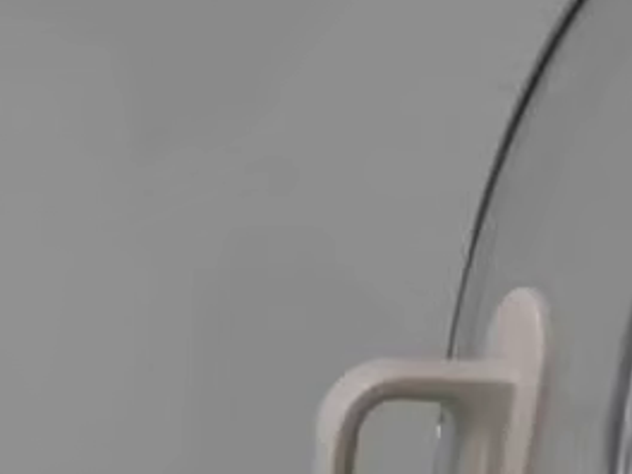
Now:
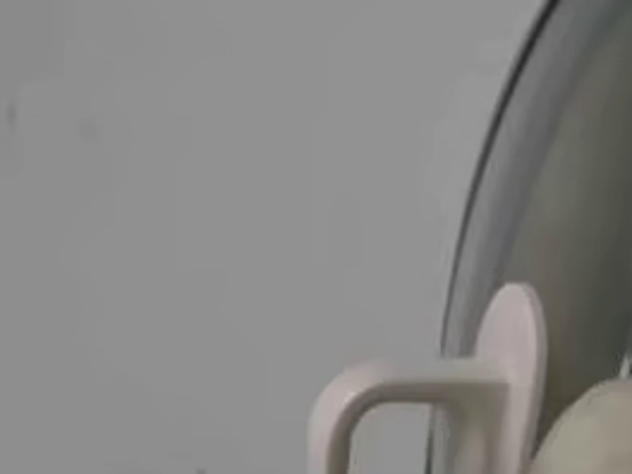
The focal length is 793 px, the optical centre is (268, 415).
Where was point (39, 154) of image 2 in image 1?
out of view
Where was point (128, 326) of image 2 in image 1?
[301, 139]
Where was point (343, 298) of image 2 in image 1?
[523, 145]
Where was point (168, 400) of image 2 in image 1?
[326, 223]
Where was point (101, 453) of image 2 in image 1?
[249, 266]
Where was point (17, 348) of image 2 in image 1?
[186, 143]
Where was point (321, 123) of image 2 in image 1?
out of view
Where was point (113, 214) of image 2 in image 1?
[309, 16]
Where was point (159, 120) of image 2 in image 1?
out of view
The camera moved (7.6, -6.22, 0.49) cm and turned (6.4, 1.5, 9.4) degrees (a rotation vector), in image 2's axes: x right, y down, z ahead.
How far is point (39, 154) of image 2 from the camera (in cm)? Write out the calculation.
Match in image 1: out of view, so can't triangulate
Estimated depth ≈ 50.1 cm
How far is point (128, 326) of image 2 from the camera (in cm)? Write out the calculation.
Match in image 1: (301, 139)
Lens distortion: small
Corrected for the turn = (301, 139) rotated by (-6.4, -1.5, -9.4) degrees = (243, 235)
Shift in x = 243 − 128 = 115 px
Pixels from centre = 243 − 268 = -25 px
Depth = (focal length × move right − pixels from centre × move ahead) ÷ shift = (793 × 7.6 − (-25) × 0.49) ÷ 115 = (6026.8 − (-12.25)) ÷ 115 = 6039.05 ÷ 115 = 52.5 cm
